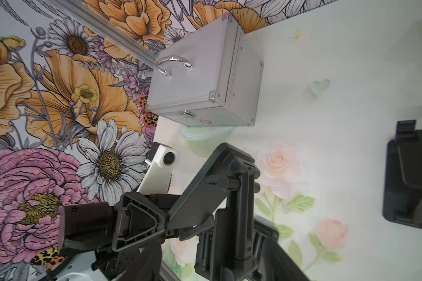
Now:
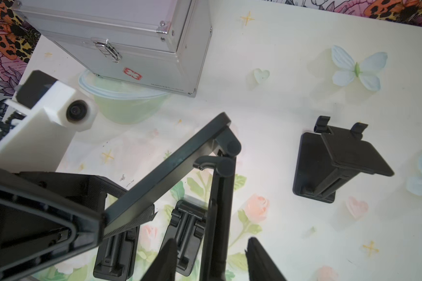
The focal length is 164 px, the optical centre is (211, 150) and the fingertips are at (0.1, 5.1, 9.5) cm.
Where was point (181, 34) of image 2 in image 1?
[227, 90]
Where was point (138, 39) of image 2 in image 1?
[200, 105]
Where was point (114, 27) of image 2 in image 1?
[188, 103]
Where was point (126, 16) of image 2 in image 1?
[193, 95]
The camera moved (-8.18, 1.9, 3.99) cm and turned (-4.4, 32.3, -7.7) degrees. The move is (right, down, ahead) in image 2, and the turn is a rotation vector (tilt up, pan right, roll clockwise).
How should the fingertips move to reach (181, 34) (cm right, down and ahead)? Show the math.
Match in image 1: (227, 90)
Lens distortion: small
Without the rotation = (227, 90) rotated by (4.4, -32.3, 7.7) degrees = (138, 64)
Disparity in x = 138 − 181 = -43 px
Pixels from centre = 138 − 211 = -73 px
Depth = (focal length × move right − pixels from centre × move ahead) / disparity = (164 × (-8.18) − (-73) × 3.99) / (-43) = (-1341.52 − (-291.27)) / (-43) = -1050.25 / (-43) = 24.4 cm
Right of the camera ≈ -4.6 cm
Down from the camera ≈ -16.1 cm
From the fingertips = (right, down, depth) − fingertips = (-4.6, -16.1, 24.4) − (0.1, 5.1, 9.5) = (-4.7, -21.2, 14.9) cm
Between the fingers? no
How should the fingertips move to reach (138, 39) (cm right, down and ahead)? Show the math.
Match in image 1: (200, 105)
Lens distortion: small
Without the rotation = (200, 105) rotated by (4.4, -32.3, 7.7) degrees = (99, 70)
Disparity in x = 99 − 138 = -39 px
Pixels from centre = 99 − 211 = -112 px
Depth = (focal length × move right − pixels from centre × move ahead) / disparity = (164 × (-8.18) − (-112) × 3.99) / (-39) = (-1341.52 − (-446.88)) / (-39) = -894.64 / (-39) = 22.9 cm
Right of the camera ≈ -10.3 cm
Down from the camera ≈ -14.5 cm
From the fingertips = (right, down, depth) − fingertips = (-10.3, -14.5, 22.9) − (0.1, 5.1, 9.5) = (-10.4, -19.6, 13.4) cm
Between the fingers? no
